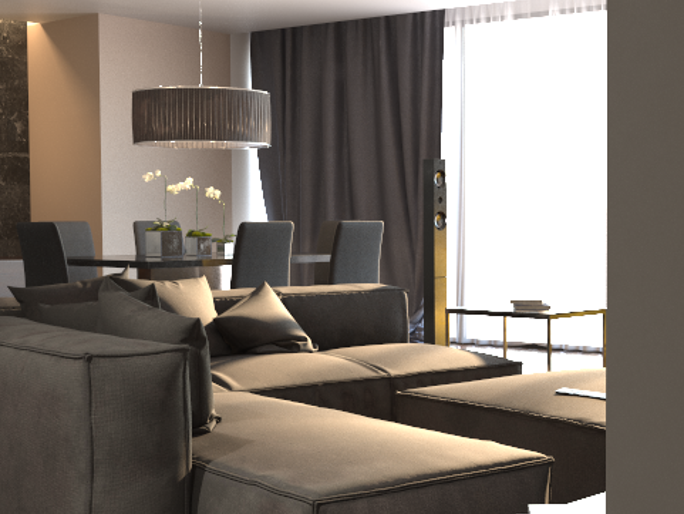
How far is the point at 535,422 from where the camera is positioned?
3767 mm

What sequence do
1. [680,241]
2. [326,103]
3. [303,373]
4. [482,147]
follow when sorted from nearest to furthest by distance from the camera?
[680,241] → [303,373] → [482,147] → [326,103]

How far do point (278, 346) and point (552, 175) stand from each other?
458 centimetres

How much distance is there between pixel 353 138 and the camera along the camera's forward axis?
393 inches

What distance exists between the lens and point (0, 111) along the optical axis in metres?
10.1

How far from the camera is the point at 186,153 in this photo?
1020cm

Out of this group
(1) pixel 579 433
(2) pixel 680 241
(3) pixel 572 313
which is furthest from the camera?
(3) pixel 572 313

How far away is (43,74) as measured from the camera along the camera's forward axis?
10072 millimetres

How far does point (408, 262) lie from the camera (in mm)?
9806

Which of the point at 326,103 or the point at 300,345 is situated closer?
the point at 300,345

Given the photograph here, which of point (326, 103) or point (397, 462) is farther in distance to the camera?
point (326, 103)

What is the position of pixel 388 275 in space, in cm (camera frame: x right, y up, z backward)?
(38, -15, -991)

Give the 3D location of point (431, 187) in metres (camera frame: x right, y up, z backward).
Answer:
(0.44, 0.34, -6.10)

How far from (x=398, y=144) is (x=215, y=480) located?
6.97m

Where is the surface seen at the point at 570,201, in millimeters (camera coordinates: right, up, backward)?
(1673, 406, -9032)

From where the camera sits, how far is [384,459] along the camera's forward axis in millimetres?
2985

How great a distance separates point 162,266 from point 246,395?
2648mm

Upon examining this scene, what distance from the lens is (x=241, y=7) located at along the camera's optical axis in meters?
9.20

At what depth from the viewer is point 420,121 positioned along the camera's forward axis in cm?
957

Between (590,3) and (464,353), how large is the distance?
14.7 ft

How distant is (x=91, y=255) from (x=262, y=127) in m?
1.49

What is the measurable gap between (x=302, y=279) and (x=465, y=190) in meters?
1.58
